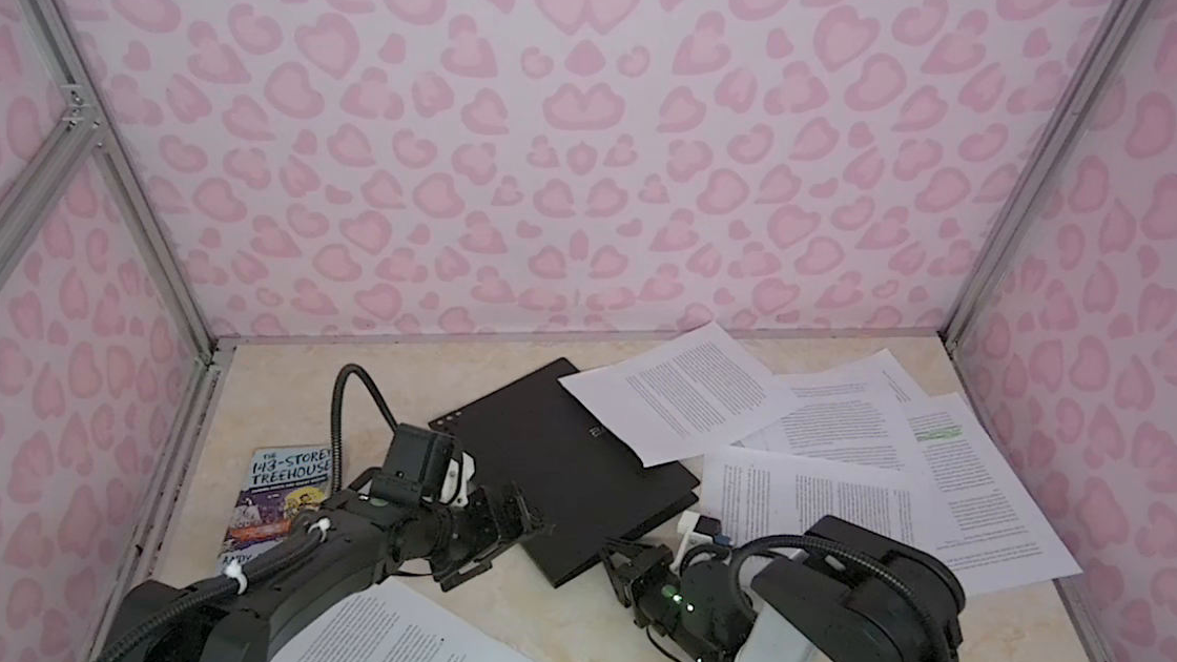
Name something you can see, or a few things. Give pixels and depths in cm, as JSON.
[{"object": "white sheet green header", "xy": [986, 510], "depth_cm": 103.0}]
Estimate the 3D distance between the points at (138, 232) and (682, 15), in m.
0.761
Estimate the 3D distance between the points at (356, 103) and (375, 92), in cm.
3.0
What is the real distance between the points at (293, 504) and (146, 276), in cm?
40.9
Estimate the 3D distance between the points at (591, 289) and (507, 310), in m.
0.135
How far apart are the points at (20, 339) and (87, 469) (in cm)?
19.5
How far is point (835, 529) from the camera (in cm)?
64.2
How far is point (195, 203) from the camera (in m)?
1.079
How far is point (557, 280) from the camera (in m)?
1.184
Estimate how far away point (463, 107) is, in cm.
98.4
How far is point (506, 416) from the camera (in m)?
1.119
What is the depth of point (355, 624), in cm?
93.6
